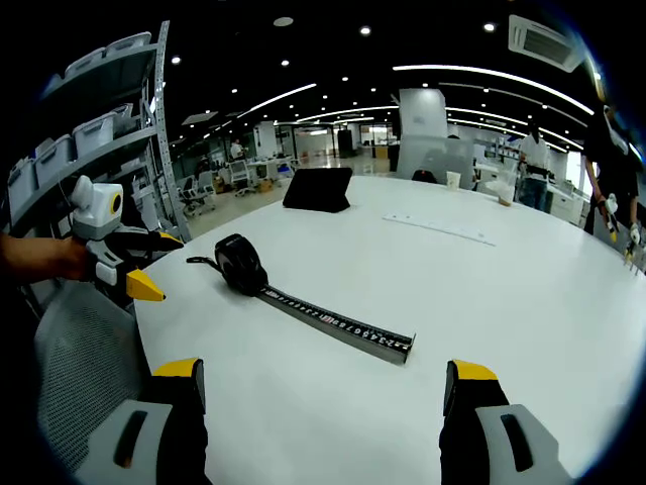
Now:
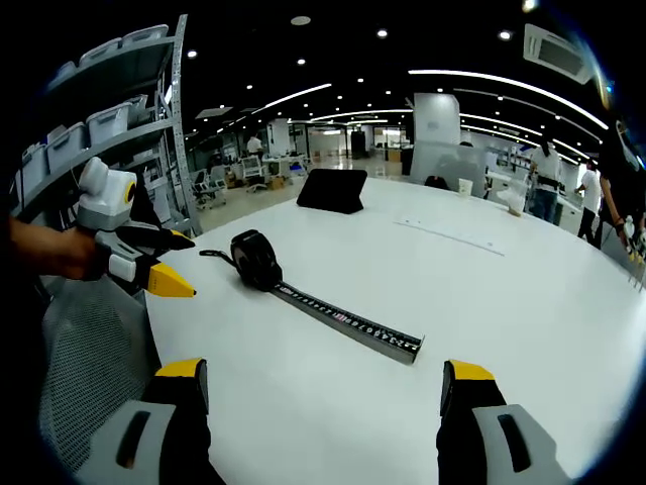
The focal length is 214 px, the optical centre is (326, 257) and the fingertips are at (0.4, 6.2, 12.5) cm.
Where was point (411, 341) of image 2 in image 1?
[401, 340]
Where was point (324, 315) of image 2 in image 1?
[310, 318]
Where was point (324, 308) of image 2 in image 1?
[311, 310]
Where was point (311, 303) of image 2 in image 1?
[297, 306]
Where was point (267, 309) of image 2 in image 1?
[254, 313]
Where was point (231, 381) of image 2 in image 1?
[221, 385]
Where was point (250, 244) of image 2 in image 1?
[234, 248]
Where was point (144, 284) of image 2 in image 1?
[124, 290]
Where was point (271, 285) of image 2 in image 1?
[256, 289]
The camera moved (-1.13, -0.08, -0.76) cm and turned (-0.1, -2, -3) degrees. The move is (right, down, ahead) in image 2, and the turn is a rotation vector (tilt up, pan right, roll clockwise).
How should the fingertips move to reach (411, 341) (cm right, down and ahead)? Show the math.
Match in image 1: (401, 340)
Lens distortion: too large to triangulate
Depth ≈ 20.6 cm
Right of the camera ≈ 9.1 cm
Down from the camera ≈ 9.0 cm
From the fingertips = (right, down, depth) - fingertips = (9.1, 9.0, 20.6) - (0.4, 6.2, 12.5) = (8.7, 2.8, 8.1) cm
Would the fingertips close on that exact spot? no
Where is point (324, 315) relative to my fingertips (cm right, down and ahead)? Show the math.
Match in image 1: (310, 318)
Lens distortion: small
Without the rotation = (310, 318) rotated by (0.1, 2, 3) degrees = (314, 317)
Shift in x = 314 - 324 = -10 px
Pixels from centre = 314 - 326 = -12 px
Depth = (focal length * move right - pixels from centre * move ahead) / shift = (214 * (-1.13) - (-12) * (-0.76)) / (-10) = (-241.82 - 9.12) / (-10) = -250.94 / (-10) = 25.1 cm
Right of the camera ≈ -0.3 cm
Down from the camera ≈ 7.0 cm
From the fingertips = (right, down, depth) - fingertips = (-0.3, 7.0, 25.1) - (0.4, 6.2, 12.5) = (-0.7, 0.8, 12.6) cm
Would the fingertips close on that exact spot? no
